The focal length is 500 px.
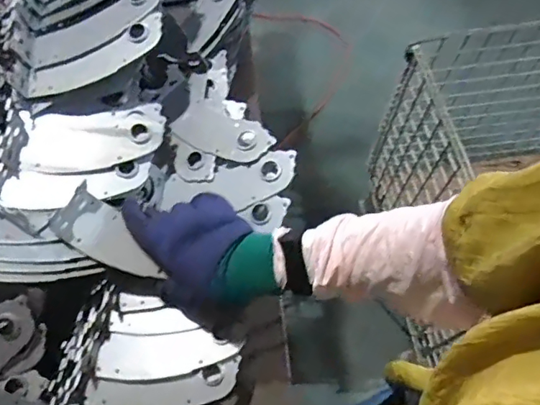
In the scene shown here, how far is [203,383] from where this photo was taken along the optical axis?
55.6cm

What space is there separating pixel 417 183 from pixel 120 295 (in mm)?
737

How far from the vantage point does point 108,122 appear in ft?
1.987

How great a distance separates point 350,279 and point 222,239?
140 mm

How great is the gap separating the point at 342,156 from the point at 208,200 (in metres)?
1.310

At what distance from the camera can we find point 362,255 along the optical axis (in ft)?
1.494

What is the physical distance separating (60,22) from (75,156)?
17.6 cm

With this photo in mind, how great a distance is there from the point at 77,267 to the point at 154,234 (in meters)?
0.093

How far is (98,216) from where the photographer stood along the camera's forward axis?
0.566 meters

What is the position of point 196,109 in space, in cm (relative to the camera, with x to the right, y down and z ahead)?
(-9.7, -12.0, 65.0)

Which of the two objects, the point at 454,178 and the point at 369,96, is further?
the point at 369,96

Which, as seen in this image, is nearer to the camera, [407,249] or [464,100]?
[407,249]

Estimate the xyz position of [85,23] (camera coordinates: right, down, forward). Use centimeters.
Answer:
(-22.5, -21.7, 60.4)

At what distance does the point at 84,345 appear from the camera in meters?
0.550

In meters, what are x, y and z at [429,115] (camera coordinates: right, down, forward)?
(0.305, -0.168, 0.995)

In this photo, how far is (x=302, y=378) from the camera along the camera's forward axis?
1356 mm

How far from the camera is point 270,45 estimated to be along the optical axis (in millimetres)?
1703

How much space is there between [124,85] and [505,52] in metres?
0.825

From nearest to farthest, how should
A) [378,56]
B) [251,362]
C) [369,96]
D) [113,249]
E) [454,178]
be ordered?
[113,249]
[251,362]
[454,178]
[378,56]
[369,96]

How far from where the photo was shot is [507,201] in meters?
0.322

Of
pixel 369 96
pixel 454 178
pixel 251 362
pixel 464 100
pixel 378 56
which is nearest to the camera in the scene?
pixel 251 362

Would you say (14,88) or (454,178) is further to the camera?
(454,178)

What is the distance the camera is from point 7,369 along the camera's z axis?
541mm
